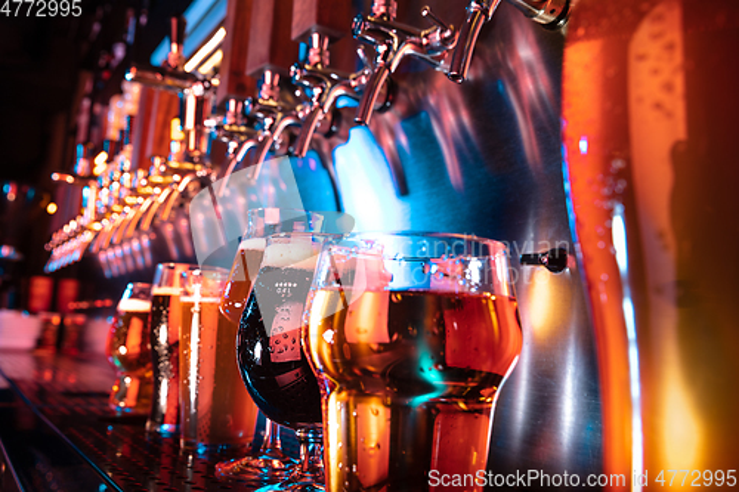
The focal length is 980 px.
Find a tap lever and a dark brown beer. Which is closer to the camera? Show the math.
Tap lever: pixel (176, 43), depth ~ 112.5 cm
Dark brown beer: pixel (278, 347), depth ~ 55.1 cm
Depths: 55.1 < 112.5
Closer to the camera: dark brown beer
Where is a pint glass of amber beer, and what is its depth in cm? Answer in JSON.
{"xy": [410, 355], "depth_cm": 41.0}
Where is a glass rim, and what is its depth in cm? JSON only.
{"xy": [430, 235], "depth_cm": 42.3}
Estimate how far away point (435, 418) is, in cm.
41.6
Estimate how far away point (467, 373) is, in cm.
41.6
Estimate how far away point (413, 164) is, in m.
0.82
